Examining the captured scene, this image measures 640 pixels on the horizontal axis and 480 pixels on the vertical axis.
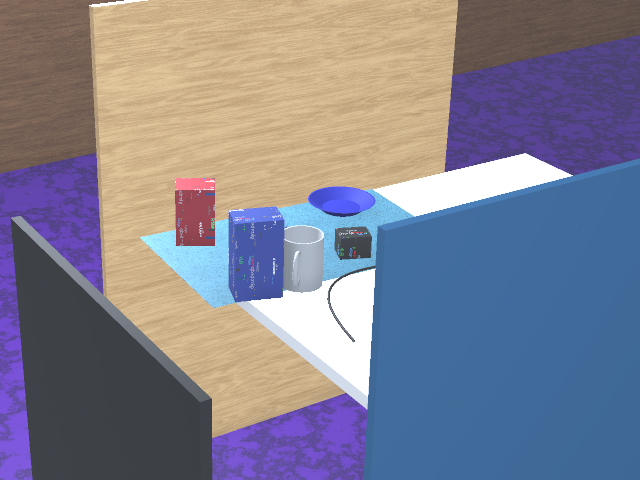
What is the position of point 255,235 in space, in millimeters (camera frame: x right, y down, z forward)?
(-121, -8, 2317)

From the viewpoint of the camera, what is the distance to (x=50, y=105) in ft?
16.392

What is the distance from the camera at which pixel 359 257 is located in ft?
8.381

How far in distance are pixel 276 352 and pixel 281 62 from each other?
818 mm

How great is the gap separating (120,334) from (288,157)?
116.9 centimetres

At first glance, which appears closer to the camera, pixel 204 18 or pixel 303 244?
pixel 303 244

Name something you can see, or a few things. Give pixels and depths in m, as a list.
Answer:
- mug [303,258]: 2.379 m
- plate [341,200]: 2.817 m

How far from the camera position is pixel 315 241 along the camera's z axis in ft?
8.018

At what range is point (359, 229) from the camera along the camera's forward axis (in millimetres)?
2569

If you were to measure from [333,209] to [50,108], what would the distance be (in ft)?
8.338

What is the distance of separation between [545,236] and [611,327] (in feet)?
1.034

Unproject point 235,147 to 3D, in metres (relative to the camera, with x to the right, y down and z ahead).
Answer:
(-0.207, -0.227, 3.022)

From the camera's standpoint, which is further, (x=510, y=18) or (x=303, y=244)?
(x=510, y=18)

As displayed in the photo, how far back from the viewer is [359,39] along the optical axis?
10.209 feet

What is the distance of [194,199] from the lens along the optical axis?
2.540 metres

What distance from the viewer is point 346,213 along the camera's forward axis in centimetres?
271.1

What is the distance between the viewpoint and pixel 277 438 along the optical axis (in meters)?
3.348

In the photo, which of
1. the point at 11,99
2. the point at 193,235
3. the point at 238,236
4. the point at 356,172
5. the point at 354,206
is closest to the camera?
the point at 238,236
